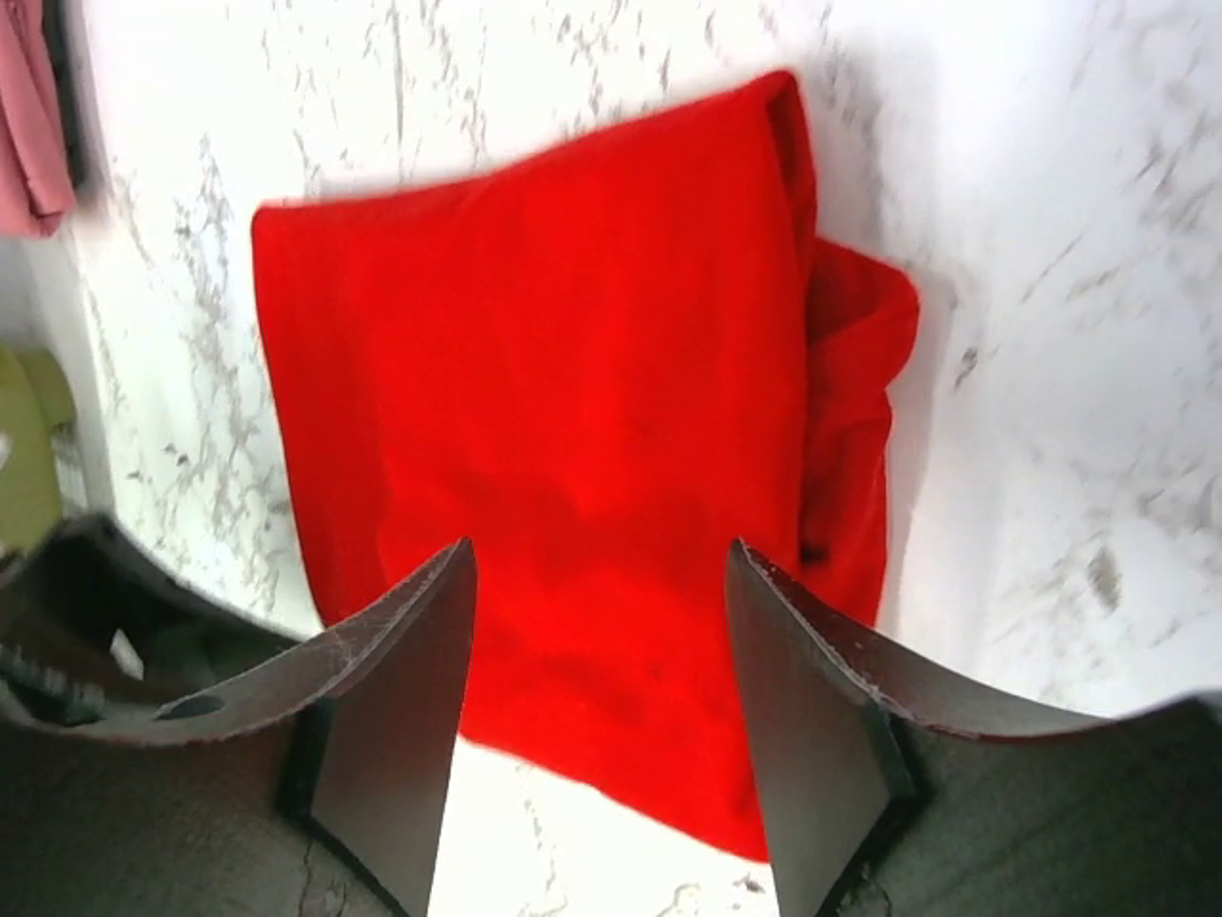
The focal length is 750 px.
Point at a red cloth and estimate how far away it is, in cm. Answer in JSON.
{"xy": [596, 358], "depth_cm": 21.7}
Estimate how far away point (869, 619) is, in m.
0.192
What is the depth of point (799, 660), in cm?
9.5
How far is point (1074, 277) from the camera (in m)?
0.156
